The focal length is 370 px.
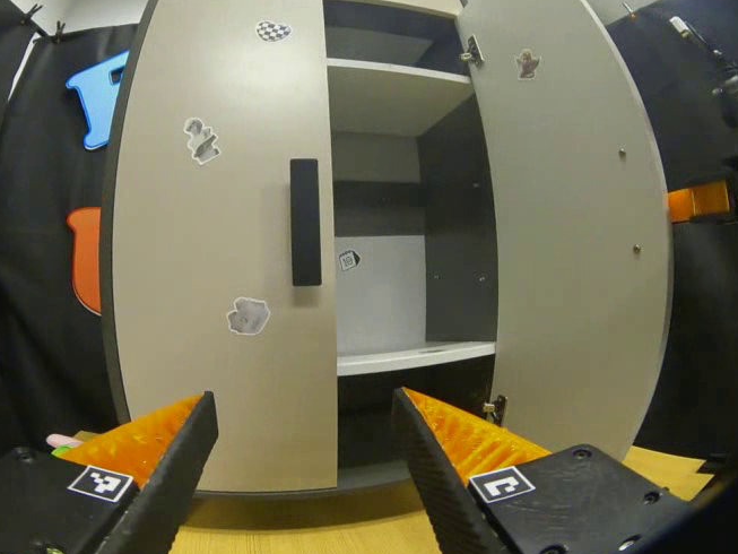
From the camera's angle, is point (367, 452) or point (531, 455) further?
point (367, 452)

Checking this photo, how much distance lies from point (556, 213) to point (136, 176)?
0.45 m

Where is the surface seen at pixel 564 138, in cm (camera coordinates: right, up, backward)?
(21.2, 15.4, -31.5)

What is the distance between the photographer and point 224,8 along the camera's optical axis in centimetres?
31.9

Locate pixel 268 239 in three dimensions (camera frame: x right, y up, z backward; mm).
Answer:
(-101, 42, -351)

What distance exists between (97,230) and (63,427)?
616mm

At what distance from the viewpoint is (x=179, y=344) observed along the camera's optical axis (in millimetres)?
328

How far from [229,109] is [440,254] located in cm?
45.8

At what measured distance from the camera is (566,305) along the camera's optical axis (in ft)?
1.14

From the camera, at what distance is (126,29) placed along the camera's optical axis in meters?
0.62

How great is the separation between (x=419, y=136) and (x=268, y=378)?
584 mm

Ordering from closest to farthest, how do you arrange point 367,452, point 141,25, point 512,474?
point 512,474
point 141,25
point 367,452

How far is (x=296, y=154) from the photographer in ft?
1.16

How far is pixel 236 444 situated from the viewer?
351 mm

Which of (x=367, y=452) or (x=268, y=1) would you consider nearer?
(x=268, y=1)

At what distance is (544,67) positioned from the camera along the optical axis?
30.6 cm

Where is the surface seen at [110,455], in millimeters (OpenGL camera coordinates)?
(-74, -66, -77)

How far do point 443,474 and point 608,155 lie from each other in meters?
0.33

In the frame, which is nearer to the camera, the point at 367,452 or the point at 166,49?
the point at 166,49

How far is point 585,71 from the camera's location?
0.838ft

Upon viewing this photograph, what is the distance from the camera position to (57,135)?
0.58 metres

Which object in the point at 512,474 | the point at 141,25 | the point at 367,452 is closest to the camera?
the point at 512,474

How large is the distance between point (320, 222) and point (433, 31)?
1.471ft
